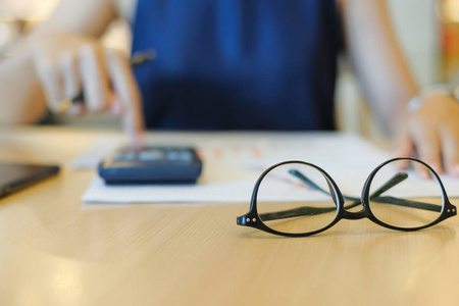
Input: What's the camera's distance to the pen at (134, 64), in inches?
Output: 31.3in.
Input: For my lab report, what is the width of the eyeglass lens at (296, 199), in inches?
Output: I'd say 2.0in.
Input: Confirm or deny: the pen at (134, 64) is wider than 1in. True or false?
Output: False.
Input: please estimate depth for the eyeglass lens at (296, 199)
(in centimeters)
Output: Close to 49.0cm.
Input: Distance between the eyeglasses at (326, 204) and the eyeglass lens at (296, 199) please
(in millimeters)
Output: approx 34mm
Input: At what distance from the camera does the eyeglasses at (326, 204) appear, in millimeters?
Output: I'd say 462mm.
